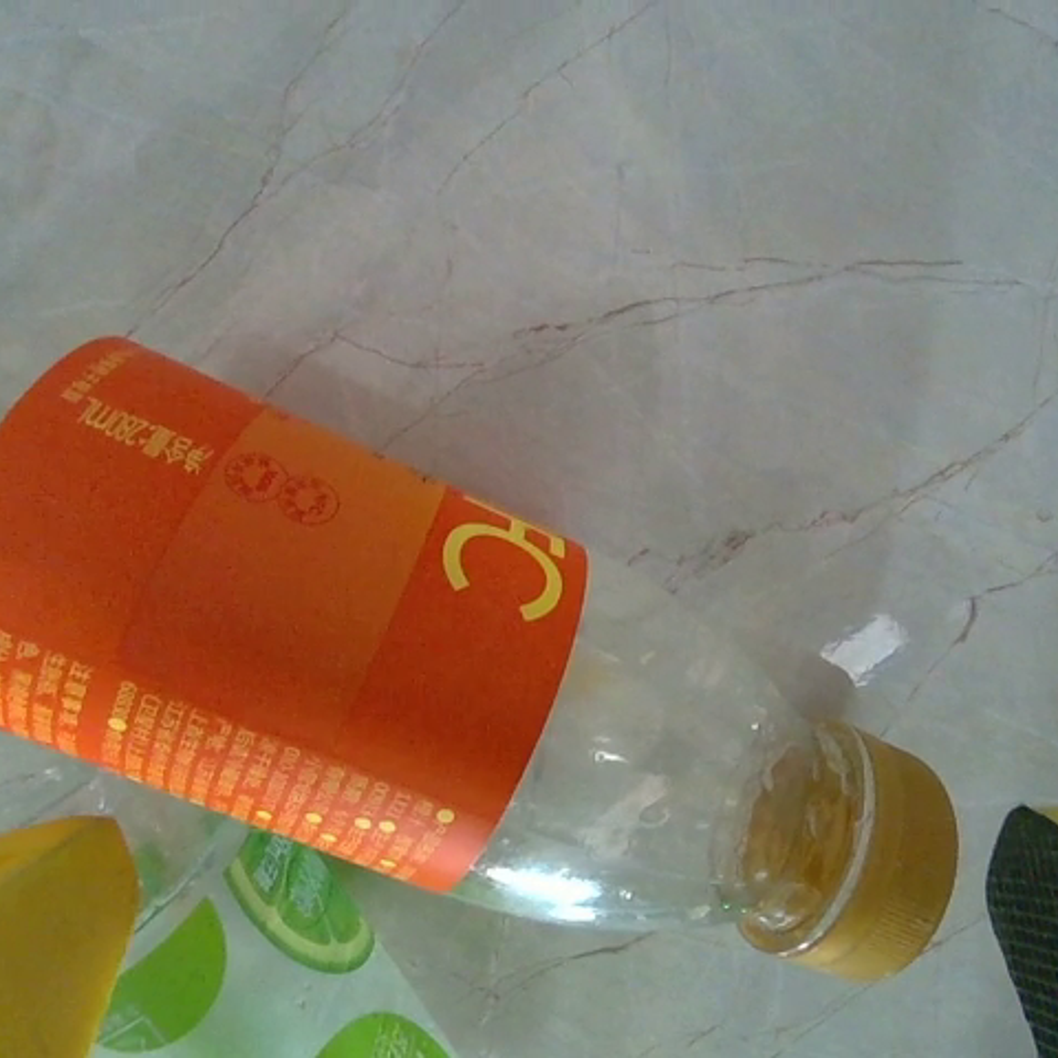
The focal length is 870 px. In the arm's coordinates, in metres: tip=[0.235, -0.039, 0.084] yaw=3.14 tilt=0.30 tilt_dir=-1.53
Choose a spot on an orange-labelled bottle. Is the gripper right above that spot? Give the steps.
Orange-labelled bottle: at (250, 640)
Going straight down, the gripper lands at: (562, 756)
Gap right in the image ≈ -0.037 m
Gap up in the image ≈ 0.020 m
Image right, in the arm's axes = (cos(yaw), sin(yaw)) = (cos(3.14), sin(3.14)) = (-1.000, 0.002)
Image up, in the arm's axes = (-sin(yaw), cos(yaw)) = (-0.002, -1.000)
Move = gap right × image right + gap up × image up = -0.037 × (-1.000, 0.002) + 0.020 × (-0.002, -1.000) = (0.037, -0.020) m
Goal = tip + move = (0.235, -0.039) + (0.037, -0.020) = (0.272, -0.059) m
Length of the move = √(0.037² + (-0.020)²) = 0.042 m
Lined up (within 0.02 m)? 0.042 ≥ 0.02, so no
